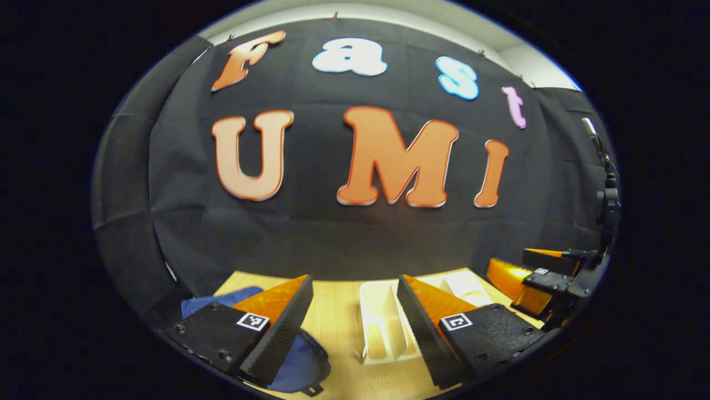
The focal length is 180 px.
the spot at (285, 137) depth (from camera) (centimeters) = 46.6
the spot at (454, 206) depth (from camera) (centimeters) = 61.6
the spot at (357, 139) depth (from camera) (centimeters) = 48.6
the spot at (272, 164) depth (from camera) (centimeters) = 49.3
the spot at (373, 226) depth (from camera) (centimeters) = 61.5
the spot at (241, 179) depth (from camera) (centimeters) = 50.2
